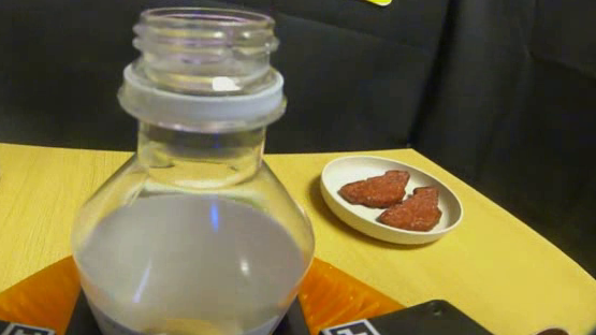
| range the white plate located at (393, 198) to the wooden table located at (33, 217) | 0.386 m |
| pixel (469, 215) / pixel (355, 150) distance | 0.421 m |
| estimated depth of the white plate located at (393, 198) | 0.421 m |
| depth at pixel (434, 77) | 0.913 m |
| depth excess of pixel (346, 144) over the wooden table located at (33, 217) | 0.561 m |
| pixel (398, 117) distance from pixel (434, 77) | 0.182 m |
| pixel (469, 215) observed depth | 0.456 m |
